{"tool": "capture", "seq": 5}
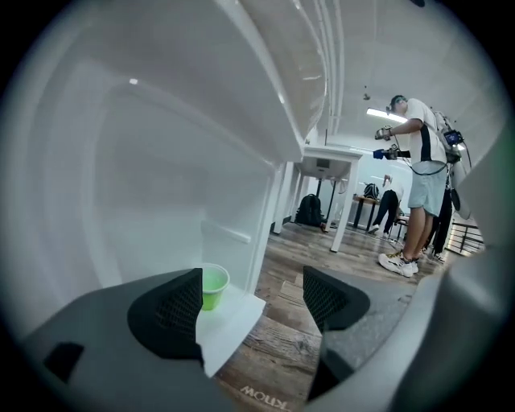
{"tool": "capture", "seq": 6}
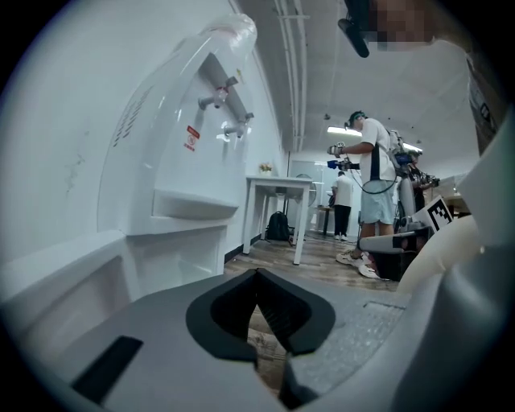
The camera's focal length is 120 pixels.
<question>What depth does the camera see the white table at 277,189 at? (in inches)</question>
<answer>48.4 inches</answer>
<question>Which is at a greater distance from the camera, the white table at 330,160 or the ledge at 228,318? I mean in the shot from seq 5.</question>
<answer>The white table</answer>
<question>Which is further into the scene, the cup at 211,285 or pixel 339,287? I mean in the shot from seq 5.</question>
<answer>The cup at 211,285</answer>
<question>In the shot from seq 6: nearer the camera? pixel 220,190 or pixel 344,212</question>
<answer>Pixel 220,190</answer>
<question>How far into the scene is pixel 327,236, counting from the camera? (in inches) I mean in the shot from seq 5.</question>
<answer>48.1 inches</answer>
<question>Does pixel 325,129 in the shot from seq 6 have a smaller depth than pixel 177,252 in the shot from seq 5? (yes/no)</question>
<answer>No</answer>
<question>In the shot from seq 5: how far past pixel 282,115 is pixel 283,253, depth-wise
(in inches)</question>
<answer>23.1 inches</answer>
